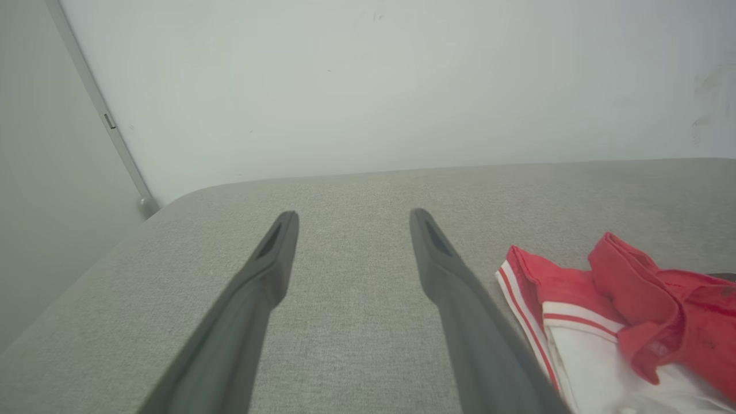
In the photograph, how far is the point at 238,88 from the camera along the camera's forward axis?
635 mm

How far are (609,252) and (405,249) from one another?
171 mm

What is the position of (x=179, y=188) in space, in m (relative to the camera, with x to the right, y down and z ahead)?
(-0.531, -0.025, 0.781)

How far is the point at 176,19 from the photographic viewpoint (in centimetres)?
57.0

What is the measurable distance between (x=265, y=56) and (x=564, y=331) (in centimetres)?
67.1

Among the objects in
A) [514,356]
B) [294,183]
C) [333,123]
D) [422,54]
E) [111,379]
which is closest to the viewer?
[514,356]

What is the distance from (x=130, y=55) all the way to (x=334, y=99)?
473 mm

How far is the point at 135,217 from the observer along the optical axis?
2.458 ft

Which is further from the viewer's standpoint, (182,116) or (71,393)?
(182,116)

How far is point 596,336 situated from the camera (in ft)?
0.61

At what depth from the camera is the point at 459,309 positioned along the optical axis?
6.8 centimetres

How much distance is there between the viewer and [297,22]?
0.56 m

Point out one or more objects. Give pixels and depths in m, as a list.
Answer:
- garment (620,315): 0.194 m

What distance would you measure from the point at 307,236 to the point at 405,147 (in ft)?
1.35

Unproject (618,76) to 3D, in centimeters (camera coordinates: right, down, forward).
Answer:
(53.3, -25.9, 57.2)

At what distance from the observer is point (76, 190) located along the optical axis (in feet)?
1.95

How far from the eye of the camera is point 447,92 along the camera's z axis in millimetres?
611

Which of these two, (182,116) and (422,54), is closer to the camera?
(422,54)
